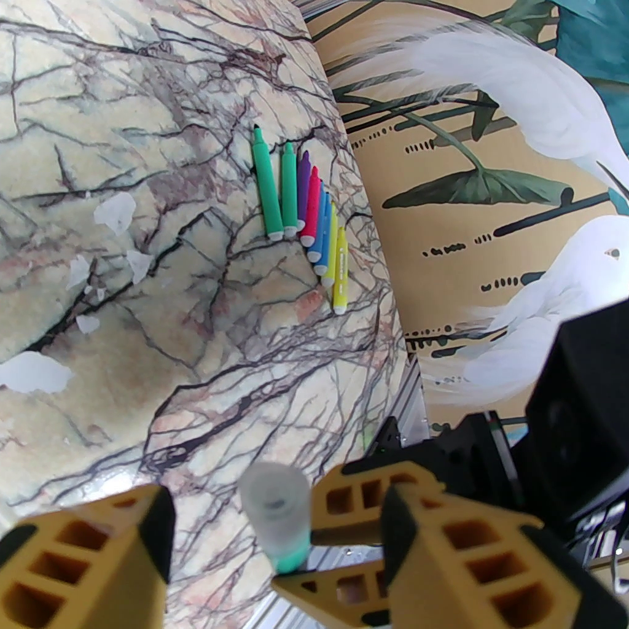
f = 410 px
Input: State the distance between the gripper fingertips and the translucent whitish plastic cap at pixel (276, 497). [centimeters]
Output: It's 2 cm.
